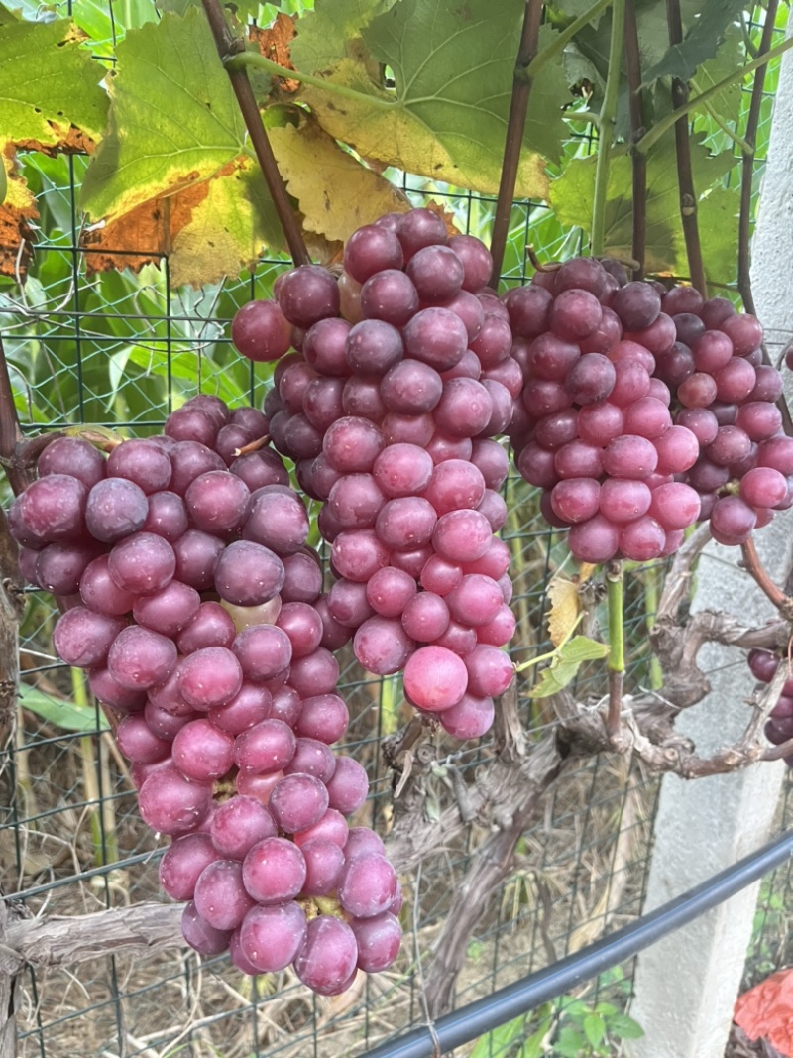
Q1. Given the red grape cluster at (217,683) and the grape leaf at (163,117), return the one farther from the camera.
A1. grape leaf

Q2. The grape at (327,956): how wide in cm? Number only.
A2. 2.5

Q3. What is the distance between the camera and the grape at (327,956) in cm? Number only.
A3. 33.1

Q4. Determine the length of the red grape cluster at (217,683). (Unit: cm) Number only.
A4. 19.1

